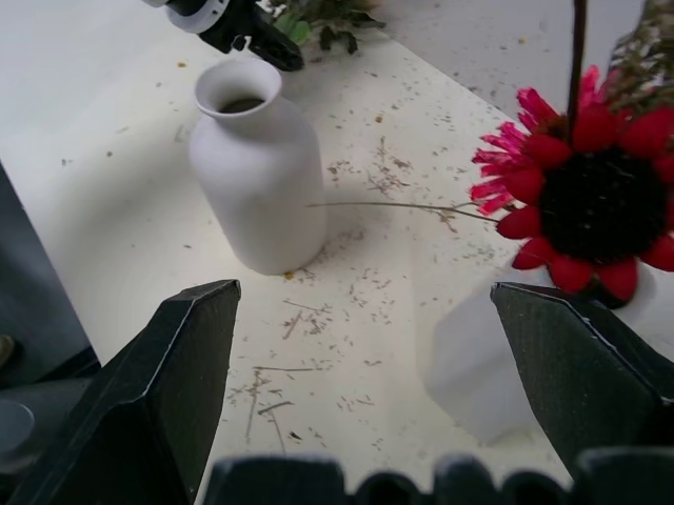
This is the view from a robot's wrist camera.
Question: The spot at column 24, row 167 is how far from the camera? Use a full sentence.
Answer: From where the picture was taken, the spot at column 24, row 167 is about 36.7 centimetres away.

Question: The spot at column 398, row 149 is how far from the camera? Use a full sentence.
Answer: From where the picture was taken, the spot at column 398, row 149 is about 36.1 centimetres away.

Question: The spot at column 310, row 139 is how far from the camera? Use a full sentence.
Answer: From where the picture was taken, the spot at column 310, row 139 is about 22.9 centimetres away.

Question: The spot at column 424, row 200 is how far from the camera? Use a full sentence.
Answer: From where the picture was taken, the spot at column 424, row 200 is about 33.3 centimetres away.

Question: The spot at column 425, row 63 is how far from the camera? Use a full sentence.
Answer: From where the picture was taken, the spot at column 425, row 63 is about 41.7 centimetres away.

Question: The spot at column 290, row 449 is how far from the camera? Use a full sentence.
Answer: From where the picture was taken, the spot at column 290, row 449 is about 24.5 centimetres away.

